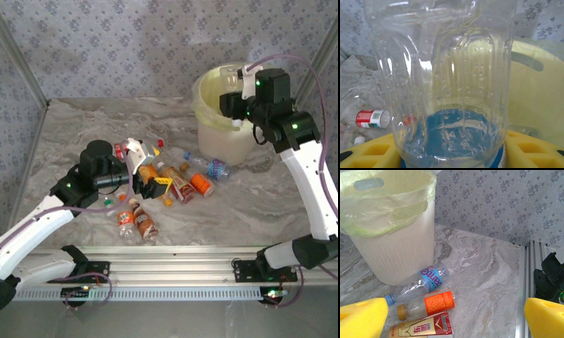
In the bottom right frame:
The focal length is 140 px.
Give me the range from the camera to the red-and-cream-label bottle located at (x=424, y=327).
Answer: Approximately 11.9 in
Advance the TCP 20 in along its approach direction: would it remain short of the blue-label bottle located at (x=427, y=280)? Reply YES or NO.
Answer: NO
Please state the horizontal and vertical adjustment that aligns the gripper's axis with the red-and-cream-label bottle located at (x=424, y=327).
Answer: 2.7 in to the left; 8.1 in down
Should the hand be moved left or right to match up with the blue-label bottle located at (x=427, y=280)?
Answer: Left
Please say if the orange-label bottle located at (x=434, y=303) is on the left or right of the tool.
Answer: Left
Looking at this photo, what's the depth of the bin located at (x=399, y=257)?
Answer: Approximately 14.3 in
